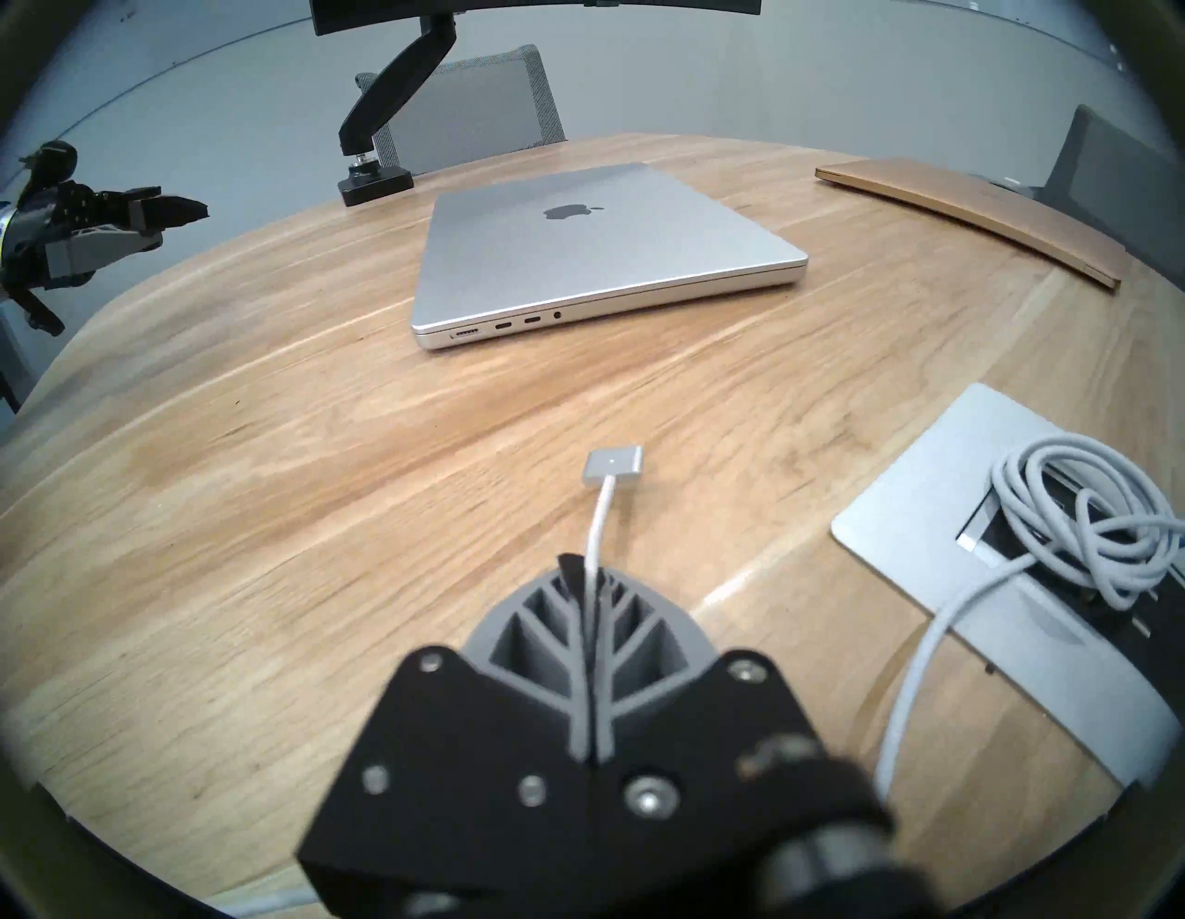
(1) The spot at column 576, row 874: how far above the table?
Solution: It's 5.4 cm up.
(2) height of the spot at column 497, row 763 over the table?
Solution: Its height is 4.8 cm.
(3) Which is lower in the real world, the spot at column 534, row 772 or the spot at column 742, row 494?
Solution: It's the spot at column 742, row 494.
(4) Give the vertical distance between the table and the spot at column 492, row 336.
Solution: It's 0.0 cm up.
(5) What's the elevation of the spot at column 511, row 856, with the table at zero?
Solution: Its height is 5.4 cm.
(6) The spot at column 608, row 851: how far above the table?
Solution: It's 5.2 cm up.
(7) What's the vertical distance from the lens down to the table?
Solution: It's 11.4 cm up.
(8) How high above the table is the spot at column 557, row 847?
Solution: Its height is 5.3 cm.
